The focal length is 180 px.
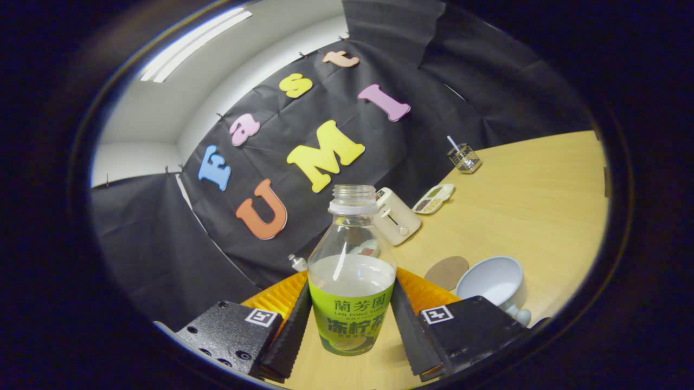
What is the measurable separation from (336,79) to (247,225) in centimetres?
112.7

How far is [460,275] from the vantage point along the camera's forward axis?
0.224 metres

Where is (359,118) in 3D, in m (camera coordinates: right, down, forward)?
(0.040, -0.474, 0.810)

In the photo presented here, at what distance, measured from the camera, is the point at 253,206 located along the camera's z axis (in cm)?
86.5

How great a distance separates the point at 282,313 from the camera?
0.068m

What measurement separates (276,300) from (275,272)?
94.8 cm

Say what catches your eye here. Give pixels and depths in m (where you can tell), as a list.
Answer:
- wooden table [531, 200]
- round brown coaster [447, 272]: 0.260 m
- pale blue cup [494, 283]
- small wire basket [464, 157]
- juice bottle [351, 271]: 0.094 m
- cream toaster [397, 216]: 0.508 m

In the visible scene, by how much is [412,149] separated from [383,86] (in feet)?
1.556

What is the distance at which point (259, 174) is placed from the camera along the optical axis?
87.0 cm

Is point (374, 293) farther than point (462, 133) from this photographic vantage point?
No

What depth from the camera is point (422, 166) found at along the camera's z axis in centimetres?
78.5

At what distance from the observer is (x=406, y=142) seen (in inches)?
31.05

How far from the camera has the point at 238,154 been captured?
880 mm

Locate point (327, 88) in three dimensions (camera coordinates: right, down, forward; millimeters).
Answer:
(-145, -760, 835)

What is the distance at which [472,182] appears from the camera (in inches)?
19.85

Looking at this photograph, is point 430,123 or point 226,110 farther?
point 226,110

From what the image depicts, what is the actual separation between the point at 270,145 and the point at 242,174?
0.859 feet
